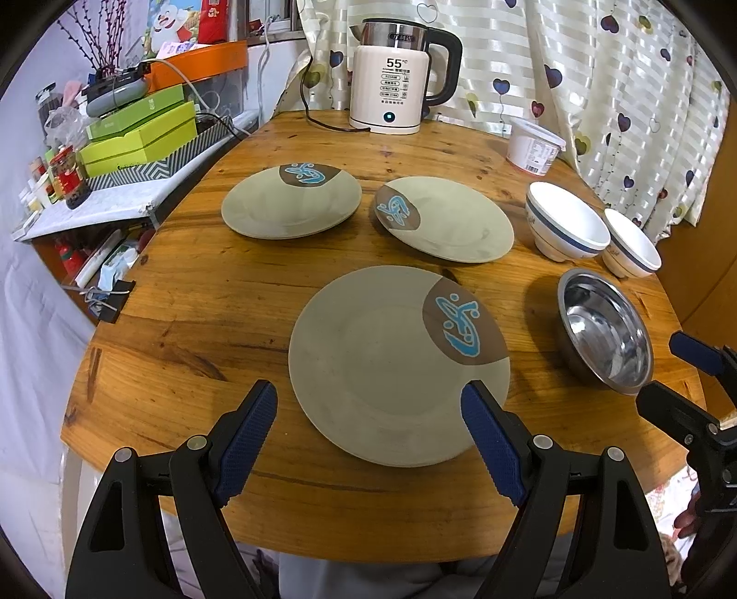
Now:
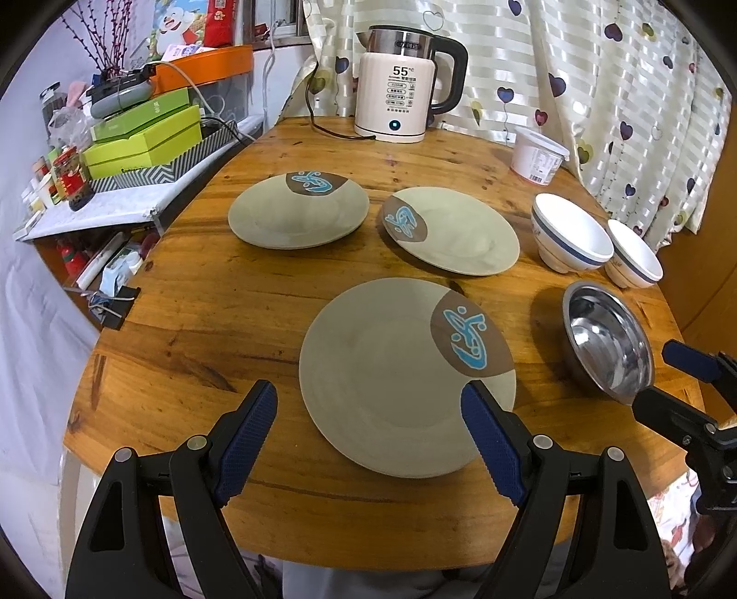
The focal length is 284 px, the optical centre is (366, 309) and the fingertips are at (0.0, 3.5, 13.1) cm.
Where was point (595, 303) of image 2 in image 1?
[591, 291]
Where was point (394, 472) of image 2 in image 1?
[385, 461]
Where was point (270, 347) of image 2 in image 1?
[261, 335]
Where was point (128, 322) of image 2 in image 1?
[123, 315]
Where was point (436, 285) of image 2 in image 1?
[428, 272]
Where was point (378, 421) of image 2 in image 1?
[369, 410]
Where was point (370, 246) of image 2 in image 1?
[363, 235]
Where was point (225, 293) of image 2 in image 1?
[218, 283]
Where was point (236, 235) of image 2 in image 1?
[229, 227]
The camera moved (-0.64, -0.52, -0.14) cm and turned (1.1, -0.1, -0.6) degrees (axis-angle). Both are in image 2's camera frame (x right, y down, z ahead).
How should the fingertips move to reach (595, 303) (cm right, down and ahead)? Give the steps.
Match in image 1: (591, 291)
Lens distortion: too large to triangulate
Estimated depth ≈ 21.4 cm
Right of the camera ≈ 22.9 cm
Down from the camera ≈ -0.6 cm
From the fingertips = (right, down, depth) - fingertips = (22.9, -0.6, 21.4) - (0.0, 3.5, 13.1) = (22.9, -4.1, 8.3) cm
Between the fingers? no
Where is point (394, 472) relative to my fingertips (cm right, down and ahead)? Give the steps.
Match in image 1: (385, 461)
Lens distortion: too large to triangulate
Estimated depth ≈ 13.9 cm
Right of the camera ≈ 1.5 cm
Down from the camera ≈ 9.1 cm
From the fingertips = (right, down, depth) - fingertips = (1.5, 9.1, 13.9) - (0.0, 3.5, 13.1) = (1.5, 5.6, 0.8) cm
Between the fingers? no
